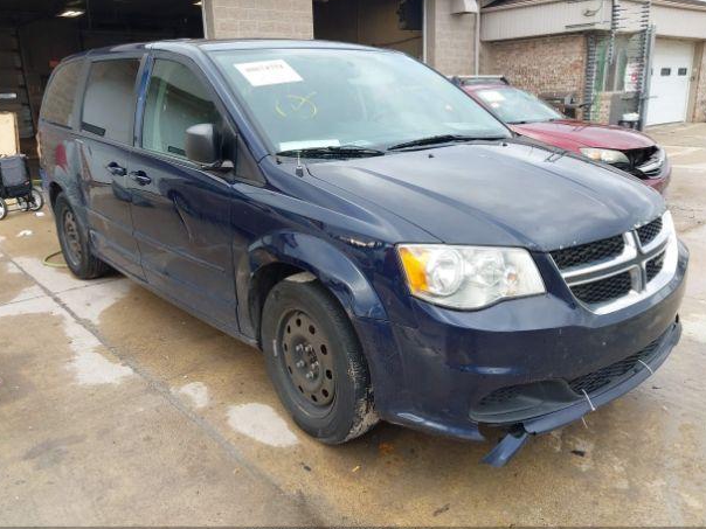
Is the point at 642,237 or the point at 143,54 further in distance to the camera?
the point at 143,54

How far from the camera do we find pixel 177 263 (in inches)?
133

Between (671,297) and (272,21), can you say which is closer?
(671,297)

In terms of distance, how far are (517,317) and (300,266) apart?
891mm

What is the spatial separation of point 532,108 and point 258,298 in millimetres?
6175

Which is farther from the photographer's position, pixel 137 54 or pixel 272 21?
pixel 272 21

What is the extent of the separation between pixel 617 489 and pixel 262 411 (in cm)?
167

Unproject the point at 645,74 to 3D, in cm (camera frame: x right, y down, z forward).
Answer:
(705, -459, 1450)

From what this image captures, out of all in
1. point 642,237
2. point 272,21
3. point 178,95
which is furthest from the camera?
point 272,21

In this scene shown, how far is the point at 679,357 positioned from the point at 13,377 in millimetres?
3903

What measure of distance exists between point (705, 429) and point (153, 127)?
10.8 ft

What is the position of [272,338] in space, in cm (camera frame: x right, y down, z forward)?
(-38, 35, 283)

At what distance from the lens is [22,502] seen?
2.45 metres

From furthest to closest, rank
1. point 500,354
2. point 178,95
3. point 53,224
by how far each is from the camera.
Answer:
point 53,224 → point 178,95 → point 500,354

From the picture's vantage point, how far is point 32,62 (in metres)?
19.4

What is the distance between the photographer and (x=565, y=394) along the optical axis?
7.38 ft

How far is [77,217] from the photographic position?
4669 mm

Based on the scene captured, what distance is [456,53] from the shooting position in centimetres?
1538

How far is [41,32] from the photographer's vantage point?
19457 mm

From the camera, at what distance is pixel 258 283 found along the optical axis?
2.80m

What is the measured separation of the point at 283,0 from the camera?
1145cm

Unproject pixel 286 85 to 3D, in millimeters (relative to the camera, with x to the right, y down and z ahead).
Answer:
(-341, -921, 3084)

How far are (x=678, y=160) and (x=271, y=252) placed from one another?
11.3 m
